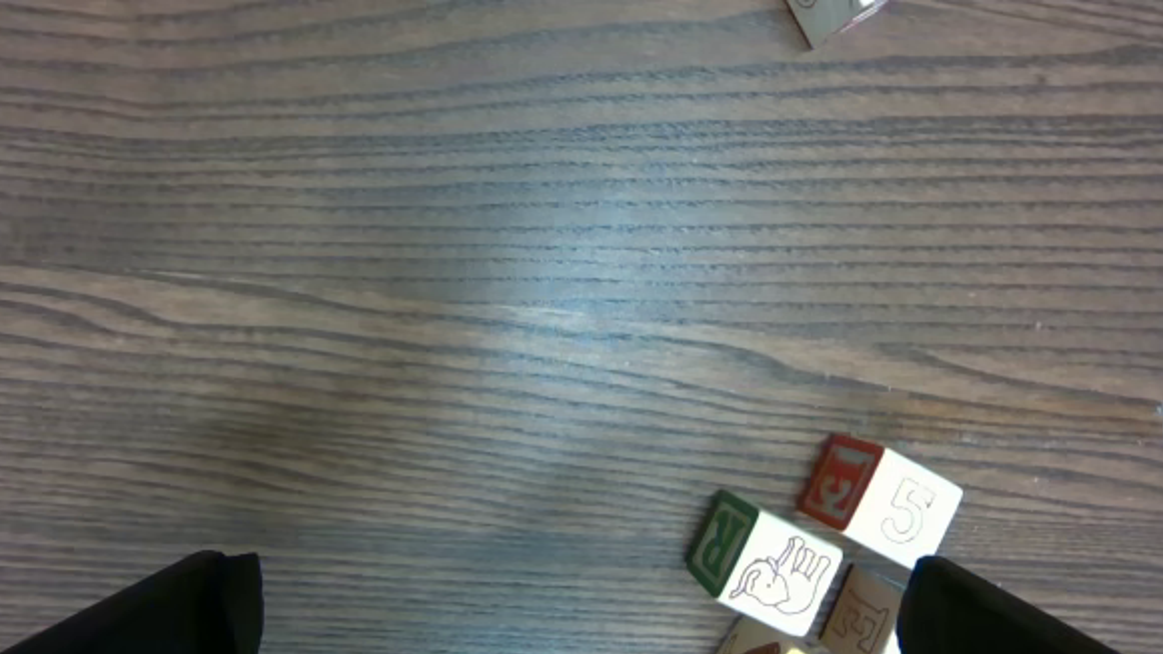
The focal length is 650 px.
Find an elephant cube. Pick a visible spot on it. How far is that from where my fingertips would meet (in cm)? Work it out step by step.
Where the fingertips would meet: pixel (550, 592), depth ≈ 9.5 cm
Elephant cube: pixel (761, 563), depth ≈ 18.9 cm
Ahead = object depth − fingertip depth = 18.9 − 9.5 = 9.4 cm
Right of the fingertips ≈ 6.1 cm
Down from the fingertips ≈ 2.5 cm
Straight-line distance = √(ahead² + right² + down²) = √(9.4² + 6.1² + 2.5²) = 11.5 cm
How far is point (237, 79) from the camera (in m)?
0.194
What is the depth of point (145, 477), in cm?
19.3
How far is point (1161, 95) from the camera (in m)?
0.238
